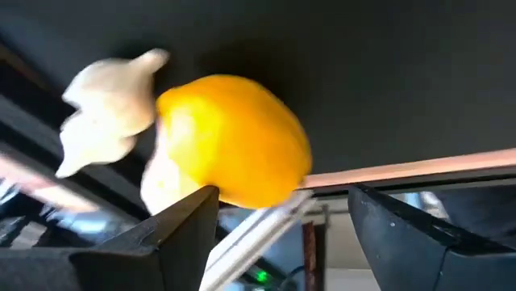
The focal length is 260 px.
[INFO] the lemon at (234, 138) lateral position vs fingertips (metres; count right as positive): -0.020
